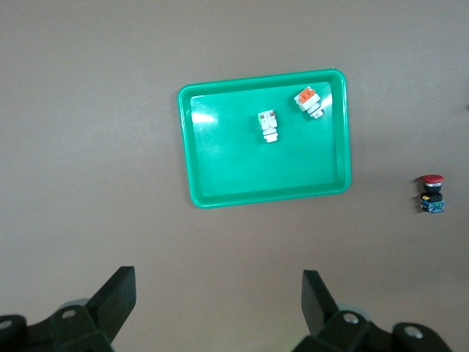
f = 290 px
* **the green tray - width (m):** 0.340
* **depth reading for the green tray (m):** 0.604
